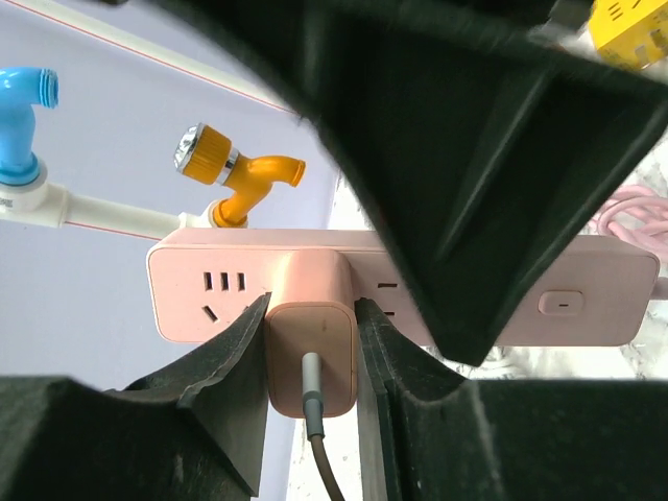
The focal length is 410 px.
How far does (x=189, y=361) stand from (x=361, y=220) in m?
0.630

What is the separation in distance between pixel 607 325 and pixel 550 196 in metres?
0.102

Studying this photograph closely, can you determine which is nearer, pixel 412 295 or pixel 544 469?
pixel 544 469

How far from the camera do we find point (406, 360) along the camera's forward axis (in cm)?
8.7

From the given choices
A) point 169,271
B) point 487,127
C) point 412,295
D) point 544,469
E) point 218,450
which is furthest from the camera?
point 169,271

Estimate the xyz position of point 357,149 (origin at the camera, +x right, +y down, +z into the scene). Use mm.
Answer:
(4, -23, 88)

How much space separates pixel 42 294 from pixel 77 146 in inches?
8.40

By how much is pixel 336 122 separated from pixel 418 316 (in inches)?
4.03

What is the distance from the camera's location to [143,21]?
625mm

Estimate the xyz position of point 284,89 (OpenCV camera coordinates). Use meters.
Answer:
(-0.009, -0.030, 0.073)

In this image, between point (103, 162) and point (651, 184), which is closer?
point (651, 184)

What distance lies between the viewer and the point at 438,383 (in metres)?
0.073

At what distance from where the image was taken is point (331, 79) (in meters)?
0.076

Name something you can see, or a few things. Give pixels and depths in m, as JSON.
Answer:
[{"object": "strip", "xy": [590, 303], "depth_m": 0.162}, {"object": "pink plug", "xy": [311, 350], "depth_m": 0.118}]

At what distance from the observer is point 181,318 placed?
0.162 meters

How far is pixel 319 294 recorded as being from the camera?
11.8 centimetres

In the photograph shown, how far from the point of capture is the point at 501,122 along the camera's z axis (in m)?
0.084

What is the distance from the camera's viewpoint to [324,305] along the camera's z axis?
0.375 feet
